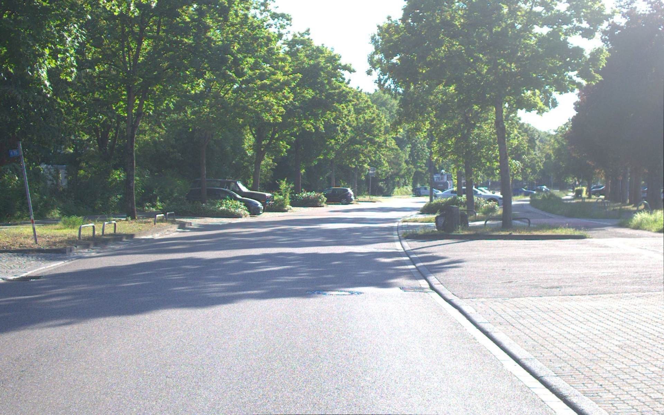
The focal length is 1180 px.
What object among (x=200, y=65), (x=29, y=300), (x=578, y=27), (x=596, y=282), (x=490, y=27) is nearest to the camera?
(x=29, y=300)

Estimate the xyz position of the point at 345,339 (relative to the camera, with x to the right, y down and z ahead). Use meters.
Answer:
(0.16, 1.39, 12.14)

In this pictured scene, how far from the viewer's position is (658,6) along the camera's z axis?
58757 mm

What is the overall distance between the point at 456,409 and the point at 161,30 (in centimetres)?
3876

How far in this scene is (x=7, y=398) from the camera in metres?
8.49

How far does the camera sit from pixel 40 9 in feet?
88.0

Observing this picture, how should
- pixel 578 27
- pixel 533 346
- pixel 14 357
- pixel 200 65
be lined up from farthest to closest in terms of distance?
pixel 200 65, pixel 578 27, pixel 533 346, pixel 14 357

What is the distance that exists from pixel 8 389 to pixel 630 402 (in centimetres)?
457

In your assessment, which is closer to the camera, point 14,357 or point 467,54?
point 14,357

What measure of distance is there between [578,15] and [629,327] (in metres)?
22.9

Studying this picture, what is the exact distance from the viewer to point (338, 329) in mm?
13024

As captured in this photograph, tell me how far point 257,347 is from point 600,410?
4.04 meters

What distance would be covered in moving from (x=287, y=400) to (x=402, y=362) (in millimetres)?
2206

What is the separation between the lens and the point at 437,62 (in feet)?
115

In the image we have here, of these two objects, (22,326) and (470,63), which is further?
(470,63)

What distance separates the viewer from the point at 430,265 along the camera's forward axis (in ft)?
78.9

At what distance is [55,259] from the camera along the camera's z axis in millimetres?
25989

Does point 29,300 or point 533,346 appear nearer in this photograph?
point 533,346

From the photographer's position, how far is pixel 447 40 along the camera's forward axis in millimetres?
34006

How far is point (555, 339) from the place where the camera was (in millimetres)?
12131

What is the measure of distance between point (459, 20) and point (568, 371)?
25136mm

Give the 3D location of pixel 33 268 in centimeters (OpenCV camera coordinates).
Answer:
(-583, 128, 2331)

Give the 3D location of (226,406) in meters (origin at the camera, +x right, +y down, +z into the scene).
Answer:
(-0.72, 1.40, 8.25)
